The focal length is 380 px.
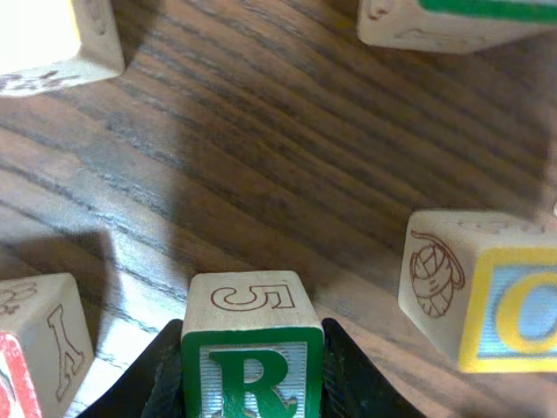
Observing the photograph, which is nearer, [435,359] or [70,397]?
[70,397]

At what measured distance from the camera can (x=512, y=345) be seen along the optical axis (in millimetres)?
87

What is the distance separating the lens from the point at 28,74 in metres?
0.067

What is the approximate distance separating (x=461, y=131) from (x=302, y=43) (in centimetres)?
4.9

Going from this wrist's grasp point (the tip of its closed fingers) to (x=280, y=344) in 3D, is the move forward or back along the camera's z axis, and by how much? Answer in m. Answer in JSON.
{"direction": "back", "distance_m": 0.019}

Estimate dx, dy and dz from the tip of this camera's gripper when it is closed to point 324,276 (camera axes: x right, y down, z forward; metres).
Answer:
(0.022, -0.014, 0.015)

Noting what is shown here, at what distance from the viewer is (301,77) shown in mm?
97

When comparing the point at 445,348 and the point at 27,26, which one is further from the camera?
the point at 445,348

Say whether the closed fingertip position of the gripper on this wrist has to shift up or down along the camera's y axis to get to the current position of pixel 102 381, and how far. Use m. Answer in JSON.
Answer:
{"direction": "down", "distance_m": 0.018}

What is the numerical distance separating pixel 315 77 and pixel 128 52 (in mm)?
47

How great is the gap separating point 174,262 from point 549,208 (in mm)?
108

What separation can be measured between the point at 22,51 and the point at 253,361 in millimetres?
71

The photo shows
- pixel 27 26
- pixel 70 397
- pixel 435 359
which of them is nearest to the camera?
pixel 27 26

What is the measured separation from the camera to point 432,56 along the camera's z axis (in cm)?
10.0

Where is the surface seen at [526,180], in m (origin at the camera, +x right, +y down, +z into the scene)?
(0.069, -0.008, 0.112)

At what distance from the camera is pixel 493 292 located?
3.27 inches

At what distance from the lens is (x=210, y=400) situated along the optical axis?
7.6 cm

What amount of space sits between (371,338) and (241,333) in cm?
5.7

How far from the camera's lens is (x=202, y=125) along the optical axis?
0.096 meters

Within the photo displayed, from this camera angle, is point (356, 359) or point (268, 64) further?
point (268, 64)

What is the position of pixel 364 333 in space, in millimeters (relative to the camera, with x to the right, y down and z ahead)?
(26, 38, 116)

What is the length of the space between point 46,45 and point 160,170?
0.042 m

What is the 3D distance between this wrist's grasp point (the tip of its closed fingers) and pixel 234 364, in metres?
0.020

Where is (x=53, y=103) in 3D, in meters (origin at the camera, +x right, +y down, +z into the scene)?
(-0.056, -0.026, 0.089)

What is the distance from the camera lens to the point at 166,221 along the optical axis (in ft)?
0.329

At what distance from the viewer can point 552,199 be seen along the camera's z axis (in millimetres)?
114

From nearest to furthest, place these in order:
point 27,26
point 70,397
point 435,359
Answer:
point 27,26 → point 70,397 → point 435,359
